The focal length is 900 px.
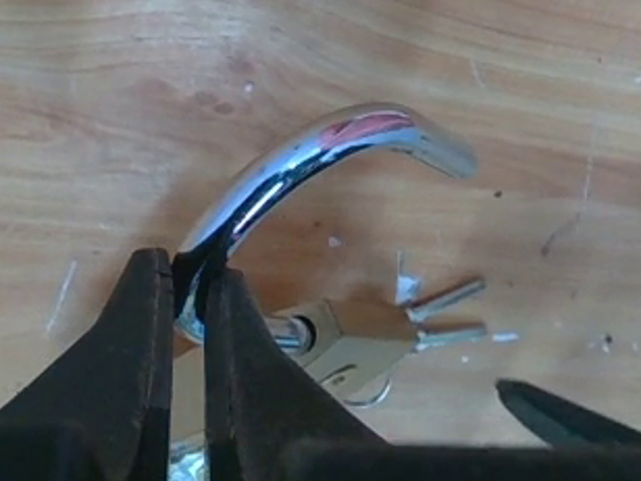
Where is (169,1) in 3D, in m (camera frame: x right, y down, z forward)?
(-0.033, -0.051, 0.187)

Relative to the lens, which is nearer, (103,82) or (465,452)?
(465,452)

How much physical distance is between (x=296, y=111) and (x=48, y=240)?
66mm

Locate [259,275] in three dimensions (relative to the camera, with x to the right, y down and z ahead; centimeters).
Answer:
(-1.7, 0.9, 23.5)

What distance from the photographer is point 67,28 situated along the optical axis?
7.18 inches

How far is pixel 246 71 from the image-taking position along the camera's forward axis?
0.202 m

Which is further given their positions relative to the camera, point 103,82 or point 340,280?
point 340,280

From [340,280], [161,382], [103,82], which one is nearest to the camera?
[161,382]

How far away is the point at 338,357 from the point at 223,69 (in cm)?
8.1

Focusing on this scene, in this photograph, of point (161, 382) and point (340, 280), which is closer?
point (161, 382)

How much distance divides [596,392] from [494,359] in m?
0.046

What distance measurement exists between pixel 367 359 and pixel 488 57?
0.272 ft

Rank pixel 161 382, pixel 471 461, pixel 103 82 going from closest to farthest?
pixel 471 461 < pixel 161 382 < pixel 103 82

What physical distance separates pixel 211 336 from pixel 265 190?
31mm

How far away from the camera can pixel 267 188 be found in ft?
0.443

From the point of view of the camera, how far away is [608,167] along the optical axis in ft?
0.837

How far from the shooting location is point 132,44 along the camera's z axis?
19.0 cm

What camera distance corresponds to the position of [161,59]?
0.194 m

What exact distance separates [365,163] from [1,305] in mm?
96

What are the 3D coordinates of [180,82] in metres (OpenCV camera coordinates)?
(-0.032, -0.036, 0.198)

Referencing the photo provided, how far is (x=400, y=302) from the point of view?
0.257 m

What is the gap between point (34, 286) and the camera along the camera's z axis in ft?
0.701

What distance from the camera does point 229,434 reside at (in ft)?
0.263
